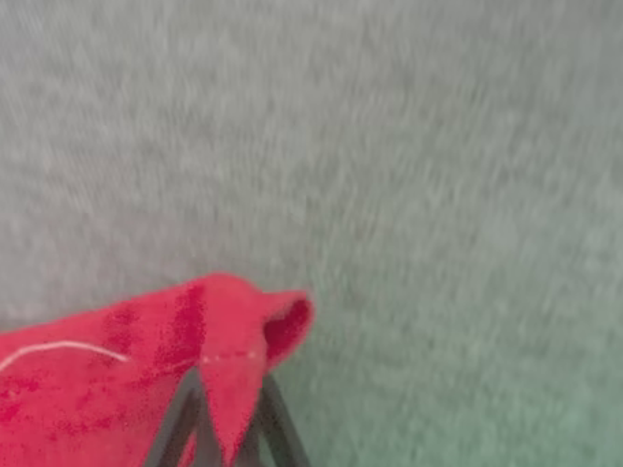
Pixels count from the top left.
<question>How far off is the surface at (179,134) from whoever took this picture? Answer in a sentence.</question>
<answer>It's about 132 mm away.</answer>
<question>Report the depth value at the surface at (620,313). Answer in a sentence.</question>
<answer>Its depth is about 128 mm.</answer>
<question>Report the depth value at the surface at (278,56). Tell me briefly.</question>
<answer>Approximately 137 mm.</answer>
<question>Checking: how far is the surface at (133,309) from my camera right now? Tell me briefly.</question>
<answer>About 119 mm.</answer>
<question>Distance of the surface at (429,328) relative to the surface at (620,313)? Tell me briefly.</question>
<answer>Somewhere around 34 mm.</answer>
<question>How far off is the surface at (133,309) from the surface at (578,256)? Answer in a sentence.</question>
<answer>It comes to 81 mm.</answer>
